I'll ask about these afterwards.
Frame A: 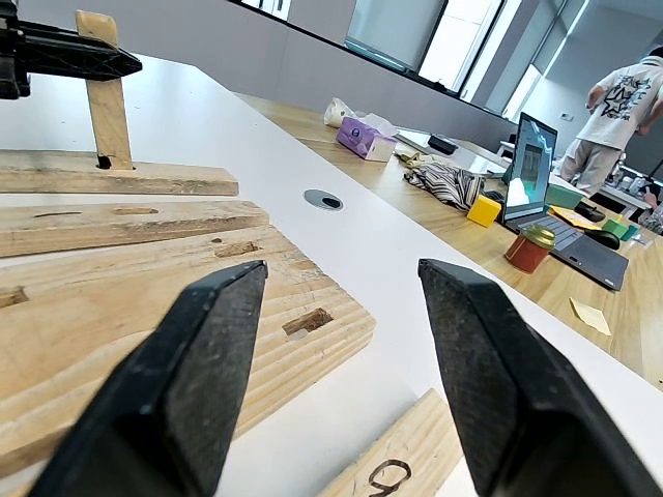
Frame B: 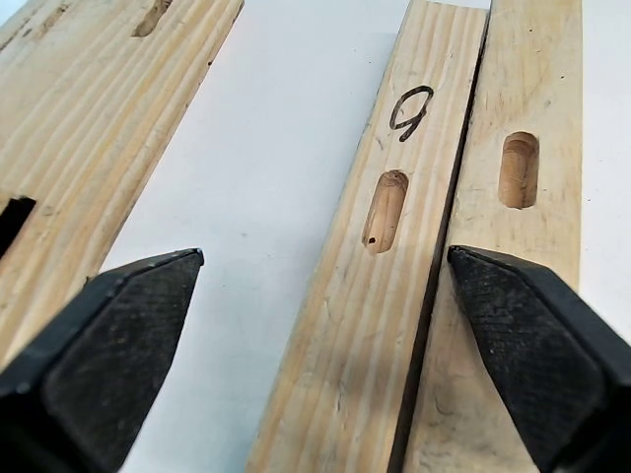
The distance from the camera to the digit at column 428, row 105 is 12 cm.
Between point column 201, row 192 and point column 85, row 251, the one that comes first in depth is point column 85, row 251.
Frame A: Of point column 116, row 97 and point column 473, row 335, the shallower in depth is point column 473, row 335.
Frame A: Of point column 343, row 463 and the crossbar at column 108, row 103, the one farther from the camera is the crossbar at column 108, row 103.
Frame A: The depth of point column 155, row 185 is 32 cm.
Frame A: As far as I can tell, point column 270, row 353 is 17 cm from the camera.
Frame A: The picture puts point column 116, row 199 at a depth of 29 cm.
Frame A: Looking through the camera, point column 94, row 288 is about 17 cm away.
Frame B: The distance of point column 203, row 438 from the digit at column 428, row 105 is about 15 cm.
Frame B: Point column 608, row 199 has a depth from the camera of 12 cm.
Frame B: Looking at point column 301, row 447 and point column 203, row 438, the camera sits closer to point column 301, row 447.
